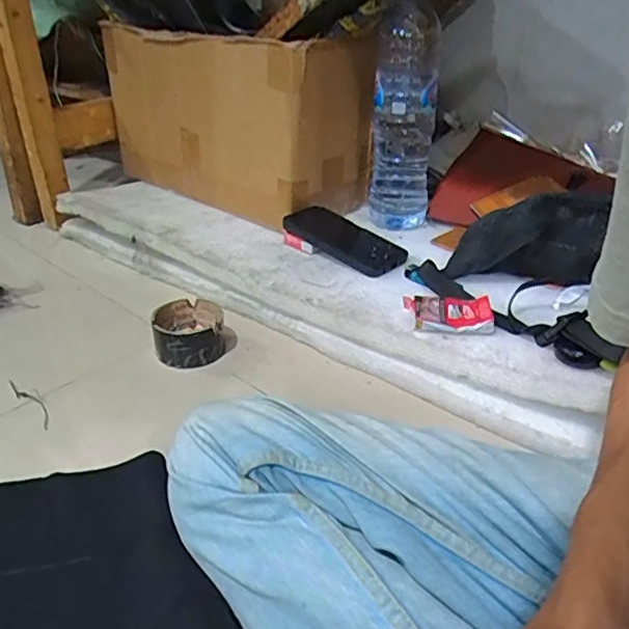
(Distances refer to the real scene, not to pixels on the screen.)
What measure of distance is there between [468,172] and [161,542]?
694 millimetres

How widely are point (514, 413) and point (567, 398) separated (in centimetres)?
5.6

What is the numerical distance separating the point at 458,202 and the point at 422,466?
56.4cm

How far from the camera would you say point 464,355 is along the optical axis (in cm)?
61.3

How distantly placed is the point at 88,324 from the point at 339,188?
1.326 ft

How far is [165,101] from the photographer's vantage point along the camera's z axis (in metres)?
0.918

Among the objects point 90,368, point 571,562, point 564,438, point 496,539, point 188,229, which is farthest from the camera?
point 188,229

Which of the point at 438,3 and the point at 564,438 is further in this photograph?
the point at 438,3

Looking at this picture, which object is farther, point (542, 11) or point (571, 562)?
point (542, 11)

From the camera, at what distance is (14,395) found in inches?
25.25

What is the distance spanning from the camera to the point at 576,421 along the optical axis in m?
0.563

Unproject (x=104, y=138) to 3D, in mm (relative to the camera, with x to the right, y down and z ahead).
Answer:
(-367, -307, 1059)

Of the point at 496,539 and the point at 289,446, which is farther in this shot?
the point at 289,446

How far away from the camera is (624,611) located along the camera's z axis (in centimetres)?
27.6

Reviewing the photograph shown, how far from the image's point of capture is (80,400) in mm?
640

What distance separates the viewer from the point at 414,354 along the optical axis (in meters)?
0.644

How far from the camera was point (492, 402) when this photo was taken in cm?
60.2

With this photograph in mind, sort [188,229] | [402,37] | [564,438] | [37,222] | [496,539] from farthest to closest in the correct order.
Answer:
[37,222] → [188,229] → [402,37] → [564,438] → [496,539]

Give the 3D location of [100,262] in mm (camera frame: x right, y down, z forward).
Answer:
(-321, -78, 908)

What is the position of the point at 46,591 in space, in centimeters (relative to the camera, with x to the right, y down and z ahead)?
(-19.8, 20.4, 44.8)

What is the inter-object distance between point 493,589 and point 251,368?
0.391 m

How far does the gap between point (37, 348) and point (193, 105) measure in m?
0.403

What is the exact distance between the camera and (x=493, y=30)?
0.952 metres
